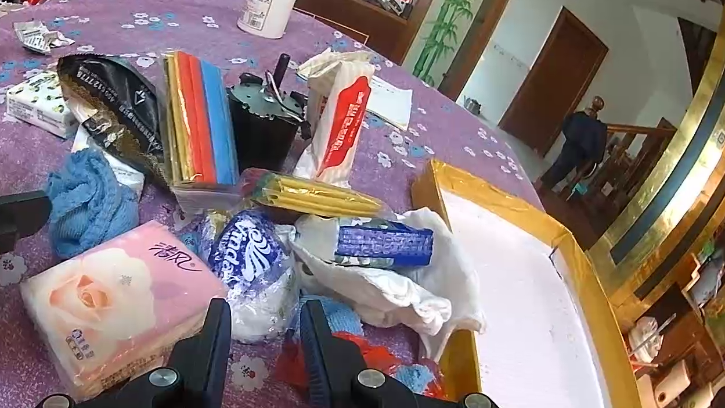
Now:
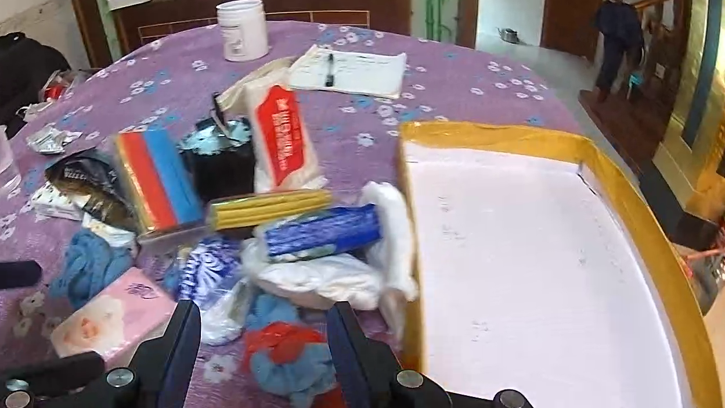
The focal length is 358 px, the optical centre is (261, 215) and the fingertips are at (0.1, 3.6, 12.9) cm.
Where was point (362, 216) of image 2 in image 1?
[422, 239]
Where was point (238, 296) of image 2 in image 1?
[287, 291]
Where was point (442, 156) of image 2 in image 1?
[450, 200]
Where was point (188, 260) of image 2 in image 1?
[230, 232]
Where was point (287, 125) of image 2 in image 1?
[351, 119]
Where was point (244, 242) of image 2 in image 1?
[279, 228]
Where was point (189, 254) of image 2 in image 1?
[231, 225]
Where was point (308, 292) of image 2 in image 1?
[406, 307]
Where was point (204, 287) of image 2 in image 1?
[250, 271]
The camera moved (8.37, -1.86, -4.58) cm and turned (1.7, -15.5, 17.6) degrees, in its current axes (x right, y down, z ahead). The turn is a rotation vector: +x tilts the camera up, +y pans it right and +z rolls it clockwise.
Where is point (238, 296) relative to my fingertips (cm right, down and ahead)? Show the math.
Match in image 1: (287, 291)
Lens distortion: small
Without the rotation = (287, 291) rotated by (-1.7, 15.5, -17.6) degrees = (414, 280)
Shift in x = 414 − 238 = 176 px
Pixels from centre = 414 − 261 = 153 px
Depth = (focal length × move right − pixels from centre × move ahead) ÷ shift = (358 × 8.37 − 153 × (-4.58)) ÷ 176 = (2996.46 − (-700.74)) ÷ 176 = 3697.2 ÷ 176 = 21.0 cm
Right of the camera = (x − centre x) × depth ÷ focal length = (238 − 261) × 21.0 ÷ 358 = -1.3 cm
Down from the camera = (y − centre y) × depth ÷ focal length = (296 − 215) × 21.0 ÷ 358 = 4.8 cm
Offset = (right, down, depth) − fingertips = (-1.3, 4.8, 21.0) − (0.1, 3.6, 12.9) = (-1.4, 1.2, 8.1) cm
Would the fingertips close on that exact spot? no
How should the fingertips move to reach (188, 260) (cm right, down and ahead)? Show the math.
Match in image 1: (230, 232)
Lens distortion: small
Without the rotation = (230, 232) rotated by (-1.7, 15.5, -17.6) degrees = (335, 237)
Shift in x = 335 − 188 = 147 px
Pixels from centre = 335 − 261 = 74 px
Depth = (focal length × move right − pixels from centre × move ahead) ÷ shift = (358 × 8.37 − 74 × (-4.58)) ÷ 147 = (2996.46 − (-338.92)) ÷ 147 = 3335.38 ÷ 147 = 22.7 cm
Right of the camera = (x − centre x) × depth ÷ focal length = (188 − 261) × 22.7 ÷ 358 = -4.6 cm
Down from the camera = (y − centre y) × depth ÷ focal length = (260 − 215) × 22.7 ÷ 358 = 2.9 cm
Offset = (right, down, depth) − fingertips = (-4.6, 2.9, 22.7) − (0.1, 3.6, 12.9) = (-4.7, -0.7, 9.8) cm
Would the fingertips close on that exact spot? no
